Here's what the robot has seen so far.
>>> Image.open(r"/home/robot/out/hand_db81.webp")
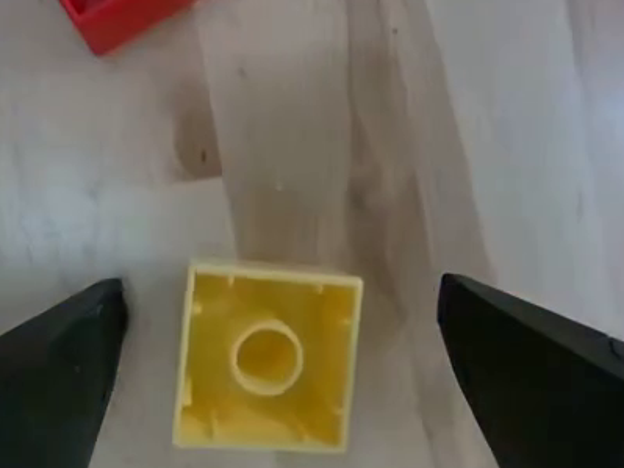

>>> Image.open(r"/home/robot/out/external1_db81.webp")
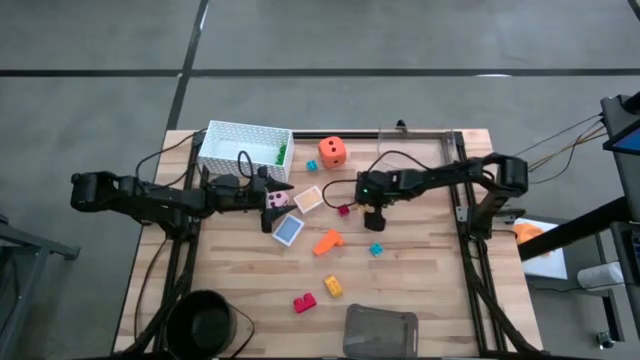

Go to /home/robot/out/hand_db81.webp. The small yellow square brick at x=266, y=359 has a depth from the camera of 98 millimetres.
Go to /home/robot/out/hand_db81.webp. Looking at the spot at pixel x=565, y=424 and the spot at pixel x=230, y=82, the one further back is the spot at pixel x=230, y=82.
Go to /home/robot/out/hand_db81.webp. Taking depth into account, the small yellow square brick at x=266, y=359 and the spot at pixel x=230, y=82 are 59 millimetres apart.
